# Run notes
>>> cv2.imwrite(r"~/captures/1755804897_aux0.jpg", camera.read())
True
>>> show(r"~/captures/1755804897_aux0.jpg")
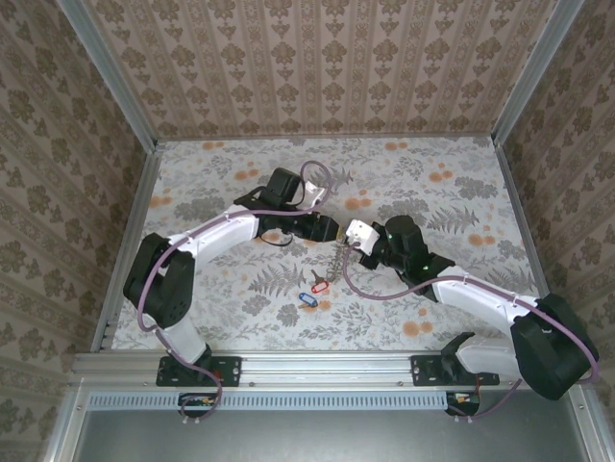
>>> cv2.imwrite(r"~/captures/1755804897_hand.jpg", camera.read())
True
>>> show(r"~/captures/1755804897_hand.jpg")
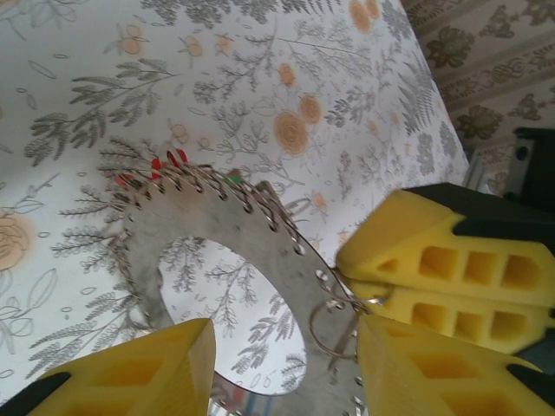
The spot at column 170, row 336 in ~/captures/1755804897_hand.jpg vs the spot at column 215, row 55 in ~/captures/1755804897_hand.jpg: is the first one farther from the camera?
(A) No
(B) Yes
(A)
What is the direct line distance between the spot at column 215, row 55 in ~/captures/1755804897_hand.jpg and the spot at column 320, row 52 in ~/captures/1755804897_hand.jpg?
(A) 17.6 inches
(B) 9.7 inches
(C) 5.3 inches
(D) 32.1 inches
(C)
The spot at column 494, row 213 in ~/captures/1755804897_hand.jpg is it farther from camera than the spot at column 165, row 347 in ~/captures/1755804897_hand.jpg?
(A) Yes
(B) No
(A)
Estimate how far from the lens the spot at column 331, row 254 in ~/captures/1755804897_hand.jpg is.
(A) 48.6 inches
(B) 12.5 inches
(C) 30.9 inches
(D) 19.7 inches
(B)
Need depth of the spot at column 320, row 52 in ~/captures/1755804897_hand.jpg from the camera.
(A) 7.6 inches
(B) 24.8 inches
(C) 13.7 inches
(C)
